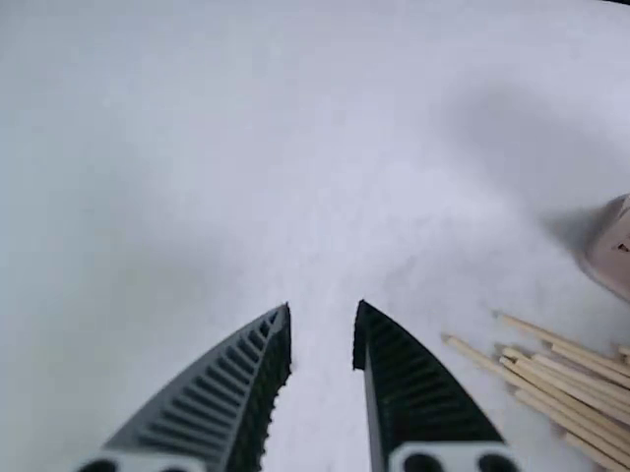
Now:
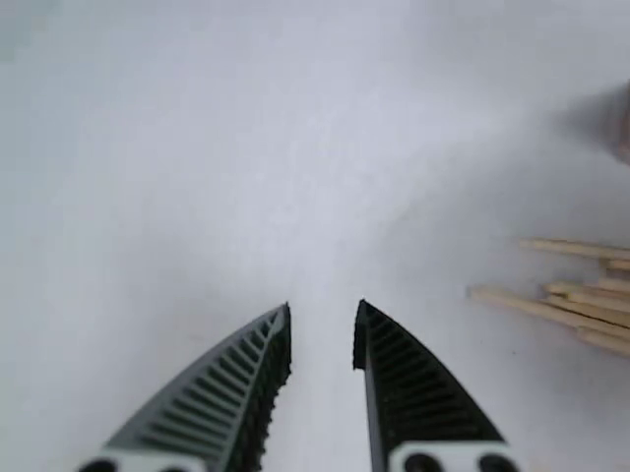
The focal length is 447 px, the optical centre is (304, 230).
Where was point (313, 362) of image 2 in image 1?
[315, 363]
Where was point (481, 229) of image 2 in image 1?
[466, 295]
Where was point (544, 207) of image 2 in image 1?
[516, 291]
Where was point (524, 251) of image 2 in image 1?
[493, 319]
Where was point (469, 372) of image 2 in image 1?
hidden
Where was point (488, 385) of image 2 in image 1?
hidden
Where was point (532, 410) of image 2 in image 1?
hidden
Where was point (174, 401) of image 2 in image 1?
on the gripper
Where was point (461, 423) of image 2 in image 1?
on the gripper
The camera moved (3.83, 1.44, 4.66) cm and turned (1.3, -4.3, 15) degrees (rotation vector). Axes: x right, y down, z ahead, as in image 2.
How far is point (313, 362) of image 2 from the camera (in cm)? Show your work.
In image 1: (315, 363)
Lens distortion: small
Corrected for the turn = (315, 363) rotated by (-1.3, 4.3, -15) degrees = (384, 363)
Shift in x = 384 - 313 = 71 px
Pixels from centre = 384 - 304 = 80 px
Depth = (focal length * move right - pixels from centre * move ahead) / shift = (447 * 3.83 - 80 * 4.66) / 71 = (1712.01 - 372.8) / 71 = 1339.21 / 71 = 18.9 cm
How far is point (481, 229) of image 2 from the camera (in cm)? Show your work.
In image 1: (466, 295)
Lens distortion: small
Corrected for the turn = (466, 295) rotated by (-1.3, 4.3, -15) degrees = (518, 257)
Shift in x = 518 - 481 = 37 px
Pixels from centre = 518 - 304 = 214 px
Depth = (focal length * move right - pixels from centre * move ahead) / shift = (447 * 3.83 - 214 * 4.66) / 37 = (1712.01 - 997.24) / 37 = 714.77 / 37 = 19.3 cm
